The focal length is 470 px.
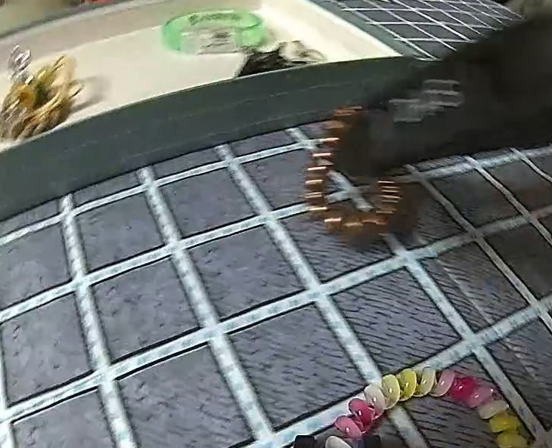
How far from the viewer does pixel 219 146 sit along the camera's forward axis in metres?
0.231

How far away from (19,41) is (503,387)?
39.7cm

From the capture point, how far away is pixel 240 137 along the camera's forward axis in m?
0.235

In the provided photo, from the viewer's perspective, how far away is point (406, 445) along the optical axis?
0.122 metres

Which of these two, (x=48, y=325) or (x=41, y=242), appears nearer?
(x=48, y=325)

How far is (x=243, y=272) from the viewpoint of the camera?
0.170m

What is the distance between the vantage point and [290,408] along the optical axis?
5.17 inches

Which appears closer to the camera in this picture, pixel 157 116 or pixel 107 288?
pixel 107 288

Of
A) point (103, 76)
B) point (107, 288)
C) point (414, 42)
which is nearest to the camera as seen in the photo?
point (107, 288)

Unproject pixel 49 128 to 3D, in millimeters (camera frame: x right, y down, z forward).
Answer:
(-129, -60, 243)

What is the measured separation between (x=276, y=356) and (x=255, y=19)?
28.4 centimetres

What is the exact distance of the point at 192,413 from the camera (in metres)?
0.129

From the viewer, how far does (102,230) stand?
18.6cm

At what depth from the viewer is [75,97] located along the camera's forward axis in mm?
270

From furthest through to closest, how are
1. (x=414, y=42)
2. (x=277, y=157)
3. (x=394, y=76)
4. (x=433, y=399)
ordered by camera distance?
(x=414, y=42) → (x=394, y=76) → (x=277, y=157) → (x=433, y=399)

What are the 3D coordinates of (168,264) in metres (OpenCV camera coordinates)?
(-0.041, 0.014, 0.172)

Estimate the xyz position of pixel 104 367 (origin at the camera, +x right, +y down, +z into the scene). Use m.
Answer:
(-0.057, 0.044, 0.140)

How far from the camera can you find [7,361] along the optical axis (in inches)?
5.51

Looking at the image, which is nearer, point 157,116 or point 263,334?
point 263,334

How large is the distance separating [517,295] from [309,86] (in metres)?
0.141

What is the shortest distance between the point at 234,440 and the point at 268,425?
0.011m

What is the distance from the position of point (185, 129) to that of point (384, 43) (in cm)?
14.1
